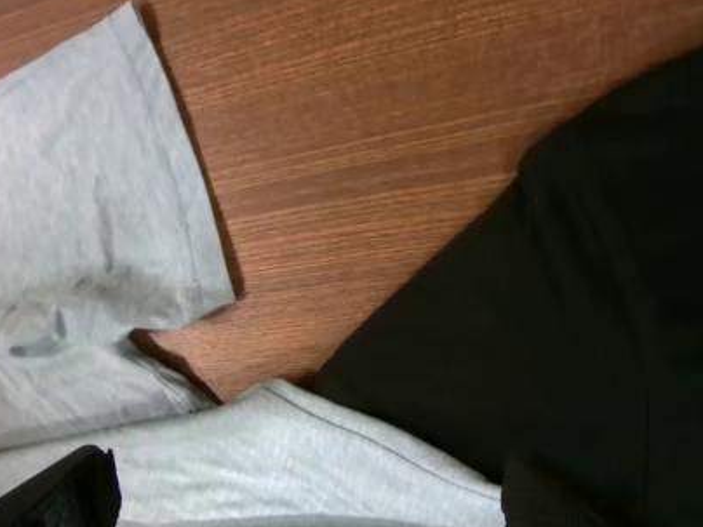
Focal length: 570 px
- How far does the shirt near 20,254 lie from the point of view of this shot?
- 29.7 cm.
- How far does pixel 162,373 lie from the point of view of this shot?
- 28.3 cm.
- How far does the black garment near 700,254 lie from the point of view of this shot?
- 23.3 cm.
